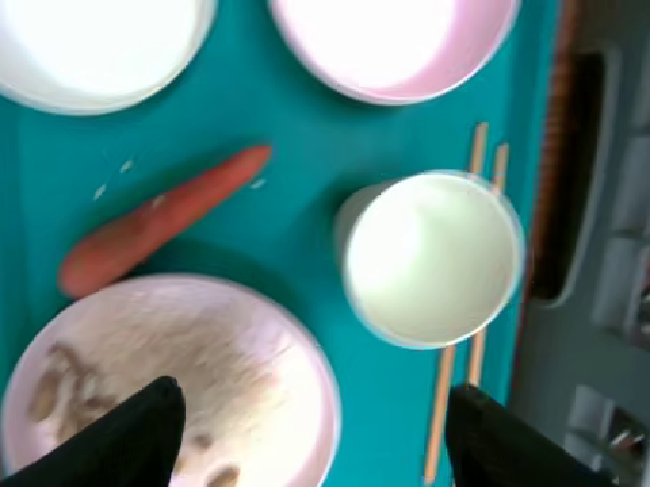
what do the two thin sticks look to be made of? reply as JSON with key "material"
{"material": "wood"}

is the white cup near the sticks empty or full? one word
Empty

What distance is the white bowl at pixel (72, 49) from the camera at? I need it in centimetres.
22 cm

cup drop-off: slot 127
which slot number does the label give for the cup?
The label gives slot 127 for the cup.

Compare the white plate at pixel (248, 379) with the spot at pixel (371, 213): which one is closer to the camera?
The spot at pixel (371, 213)

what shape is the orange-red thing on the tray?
It's long and tapered, thicker at one end.

